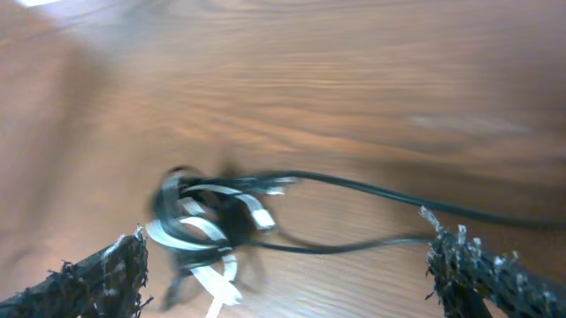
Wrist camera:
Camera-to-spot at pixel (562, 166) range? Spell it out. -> Twenty centimetres.
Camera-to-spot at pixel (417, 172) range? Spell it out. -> Twenty-four centimetres.
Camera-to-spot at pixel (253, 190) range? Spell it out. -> Twenty-nine centimetres.
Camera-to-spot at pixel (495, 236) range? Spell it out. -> Twenty centimetres.
